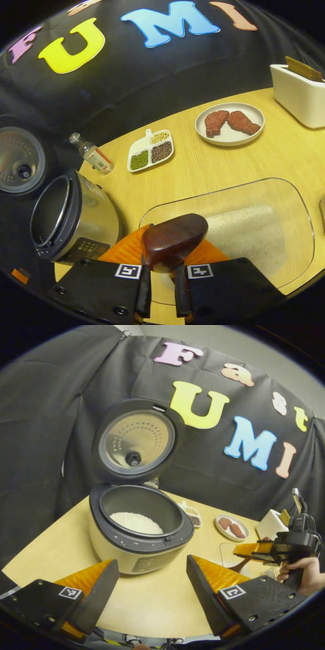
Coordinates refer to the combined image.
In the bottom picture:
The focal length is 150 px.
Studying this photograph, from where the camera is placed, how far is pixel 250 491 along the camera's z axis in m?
0.91

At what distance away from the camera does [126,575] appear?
0.29 meters

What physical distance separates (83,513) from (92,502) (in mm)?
200

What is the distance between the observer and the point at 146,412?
0.940 feet

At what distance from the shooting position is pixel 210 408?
68.7 centimetres

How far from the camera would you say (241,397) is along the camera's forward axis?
652 millimetres

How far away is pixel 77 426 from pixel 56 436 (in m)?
0.16

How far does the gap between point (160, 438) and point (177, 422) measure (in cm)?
7.0

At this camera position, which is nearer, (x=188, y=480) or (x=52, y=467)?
(x=52, y=467)

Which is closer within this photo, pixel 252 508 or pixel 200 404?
pixel 200 404

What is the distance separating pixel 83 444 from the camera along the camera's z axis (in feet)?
2.37

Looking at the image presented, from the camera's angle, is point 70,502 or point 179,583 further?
point 70,502

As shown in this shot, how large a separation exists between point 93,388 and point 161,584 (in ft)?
3.50

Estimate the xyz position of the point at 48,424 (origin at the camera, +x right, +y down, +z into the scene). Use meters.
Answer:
(-0.552, -0.363, 0.478)

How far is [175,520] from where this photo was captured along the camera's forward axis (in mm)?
374

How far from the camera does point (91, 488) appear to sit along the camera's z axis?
0.85m

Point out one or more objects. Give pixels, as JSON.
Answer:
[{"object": "cooker", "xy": [141, 530]}]

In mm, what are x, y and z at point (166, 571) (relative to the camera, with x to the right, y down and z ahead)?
(13, 263, 338)
